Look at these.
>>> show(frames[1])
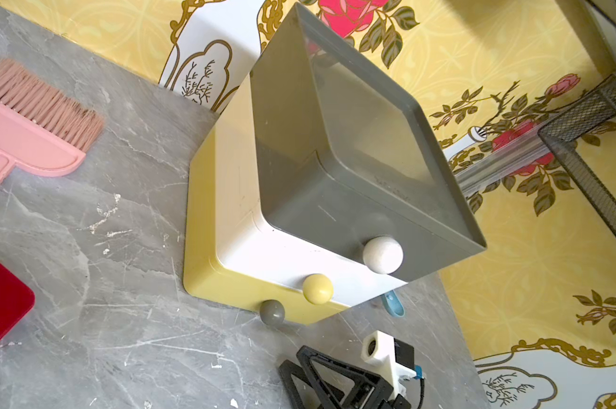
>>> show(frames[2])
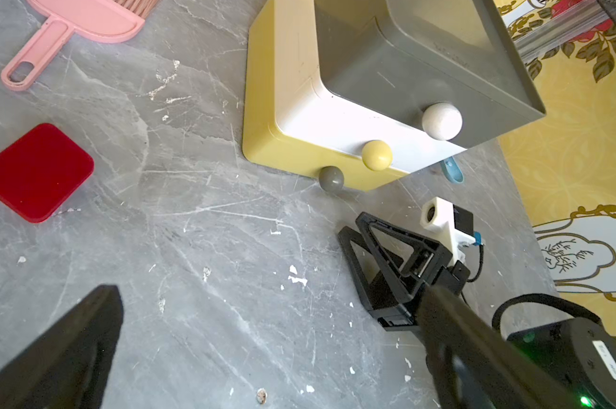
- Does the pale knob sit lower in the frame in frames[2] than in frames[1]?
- No
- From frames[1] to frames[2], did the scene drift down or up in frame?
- Up
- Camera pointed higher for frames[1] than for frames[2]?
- Yes
